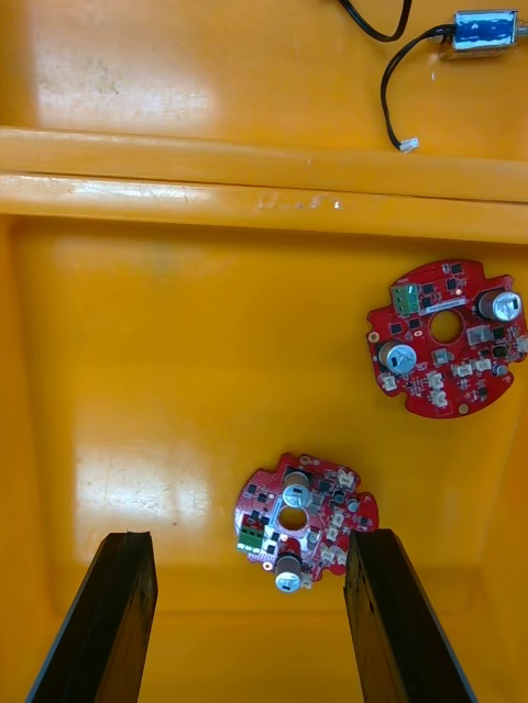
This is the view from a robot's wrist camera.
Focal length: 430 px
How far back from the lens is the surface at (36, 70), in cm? Roughly 20.5 cm from the viewpoint.
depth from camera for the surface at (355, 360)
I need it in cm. It's 25.4 cm away.
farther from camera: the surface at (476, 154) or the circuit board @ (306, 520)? I'd go with the circuit board @ (306, 520).
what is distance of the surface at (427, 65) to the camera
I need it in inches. Maybe 8.3 in.
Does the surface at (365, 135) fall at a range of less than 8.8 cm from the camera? no
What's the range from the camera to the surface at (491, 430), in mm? It's 272 mm away.
